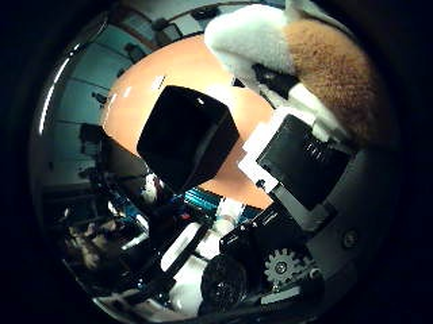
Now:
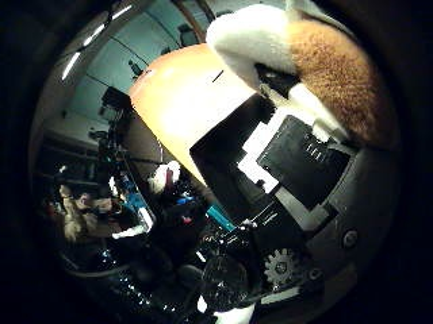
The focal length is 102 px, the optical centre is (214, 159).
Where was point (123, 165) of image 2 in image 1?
[114, 186]
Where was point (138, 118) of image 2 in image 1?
[114, 142]
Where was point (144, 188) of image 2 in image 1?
[136, 199]
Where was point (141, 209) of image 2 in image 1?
[137, 217]
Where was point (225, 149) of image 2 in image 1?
[168, 138]
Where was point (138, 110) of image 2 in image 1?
[111, 133]
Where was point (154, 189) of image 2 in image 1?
[149, 200]
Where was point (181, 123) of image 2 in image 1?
hidden
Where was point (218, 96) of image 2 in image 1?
hidden
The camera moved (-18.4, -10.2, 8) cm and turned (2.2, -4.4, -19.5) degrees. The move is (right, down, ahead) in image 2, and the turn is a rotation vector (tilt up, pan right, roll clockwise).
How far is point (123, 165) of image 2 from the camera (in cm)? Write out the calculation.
Same point in image 1: (114, 186)
Lens distortion: too large to triangulate
Depth by eye ≈ 83.5 cm
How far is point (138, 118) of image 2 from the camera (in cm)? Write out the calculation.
Same point in image 1: (114, 142)
Lens distortion: too large to triangulate
Depth by eye ≈ 277.7 cm
